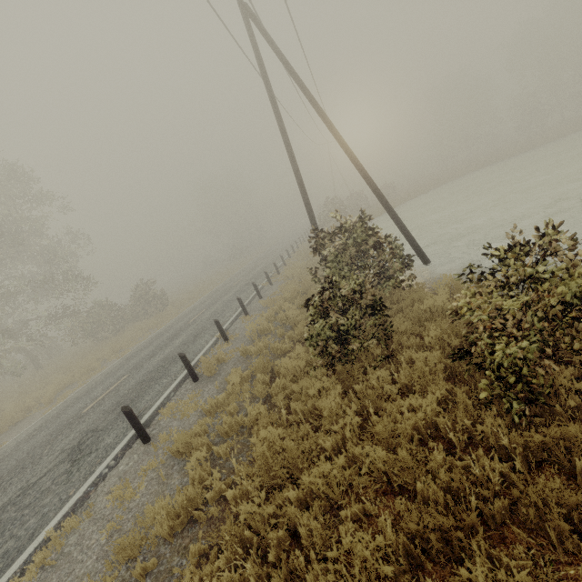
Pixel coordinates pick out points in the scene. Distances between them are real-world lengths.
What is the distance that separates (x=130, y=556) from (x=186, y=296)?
2665 centimetres

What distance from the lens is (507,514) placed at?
3.06 meters

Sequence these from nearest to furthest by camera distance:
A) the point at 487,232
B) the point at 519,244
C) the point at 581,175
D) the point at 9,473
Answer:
the point at 519,244 → the point at 9,473 → the point at 487,232 → the point at 581,175

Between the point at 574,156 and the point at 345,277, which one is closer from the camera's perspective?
the point at 345,277

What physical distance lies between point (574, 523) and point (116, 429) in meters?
9.13

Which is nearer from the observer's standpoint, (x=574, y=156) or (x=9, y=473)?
(x=9, y=473)

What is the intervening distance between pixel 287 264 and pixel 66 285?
1564 centimetres

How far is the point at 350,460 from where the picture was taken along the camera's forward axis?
4.30 meters

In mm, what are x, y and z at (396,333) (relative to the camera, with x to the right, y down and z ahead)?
(2467, 993, 6836)

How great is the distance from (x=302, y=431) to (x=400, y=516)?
6.51 feet

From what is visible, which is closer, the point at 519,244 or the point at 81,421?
the point at 519,244

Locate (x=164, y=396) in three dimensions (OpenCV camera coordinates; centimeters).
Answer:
(-382, 319, 876)

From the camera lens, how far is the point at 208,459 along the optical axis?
5.31m

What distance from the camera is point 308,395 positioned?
6.10 m

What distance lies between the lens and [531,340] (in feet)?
10.9

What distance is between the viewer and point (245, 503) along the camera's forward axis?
3830mm

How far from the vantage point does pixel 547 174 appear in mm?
18312

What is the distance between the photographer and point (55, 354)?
2798 cm

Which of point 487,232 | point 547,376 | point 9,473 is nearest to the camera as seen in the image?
point 547,376

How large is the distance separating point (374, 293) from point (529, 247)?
8.07ft

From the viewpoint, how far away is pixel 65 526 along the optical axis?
5.20 metres

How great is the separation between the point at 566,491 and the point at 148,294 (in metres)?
29.0
